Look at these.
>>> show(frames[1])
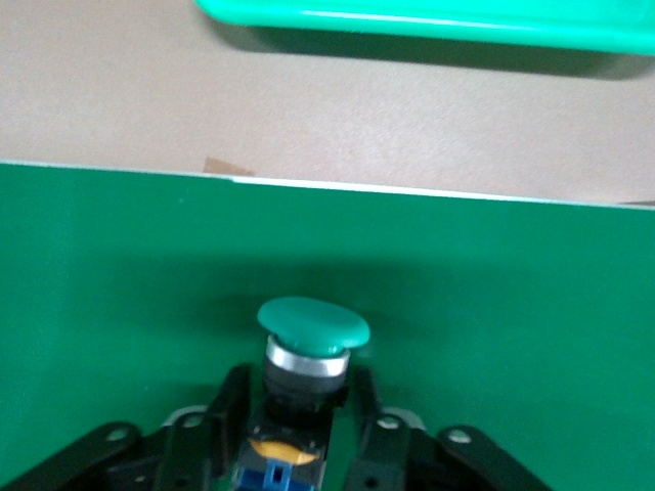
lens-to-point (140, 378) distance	15.8 cm
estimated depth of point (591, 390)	14.7 cm
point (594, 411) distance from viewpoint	14.8 cm
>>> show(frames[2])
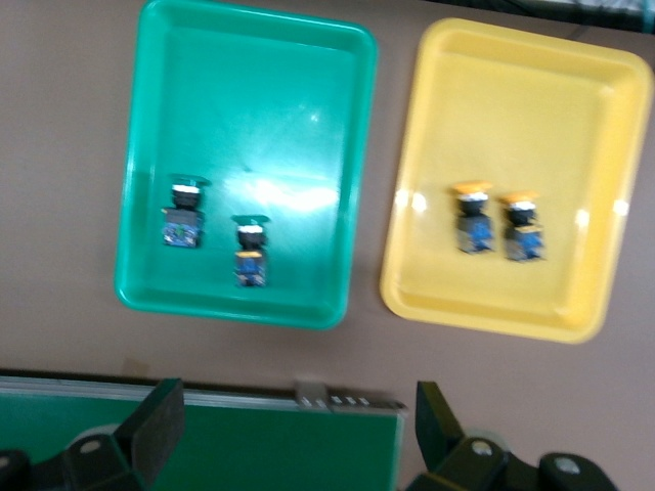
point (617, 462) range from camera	50.1 cm
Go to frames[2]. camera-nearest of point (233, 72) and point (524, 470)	point (524, 470)
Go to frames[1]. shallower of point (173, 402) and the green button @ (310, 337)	the green button @ (310, 337)
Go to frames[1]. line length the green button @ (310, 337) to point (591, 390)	11.0 cm
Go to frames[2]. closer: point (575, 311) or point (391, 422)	point (391, 422)
